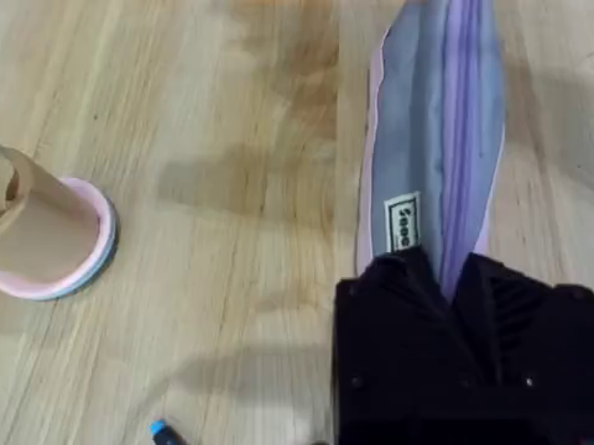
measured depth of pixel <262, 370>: 25.4 cm
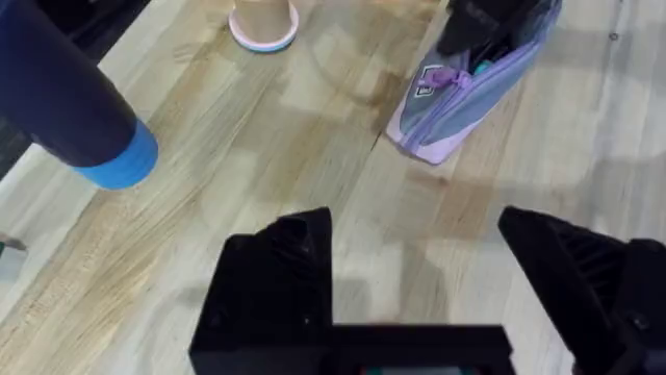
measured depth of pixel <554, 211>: 40.6 cm
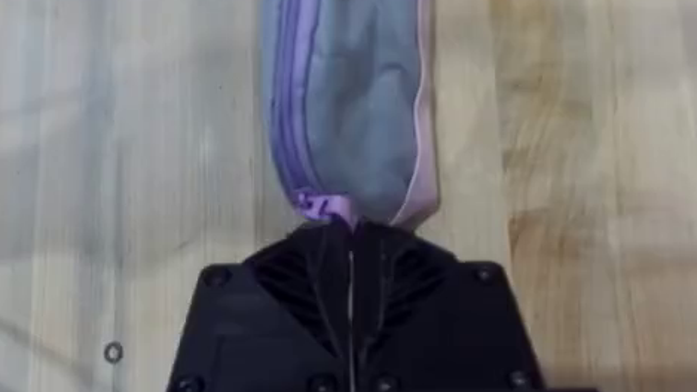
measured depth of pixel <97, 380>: 31.4 cm
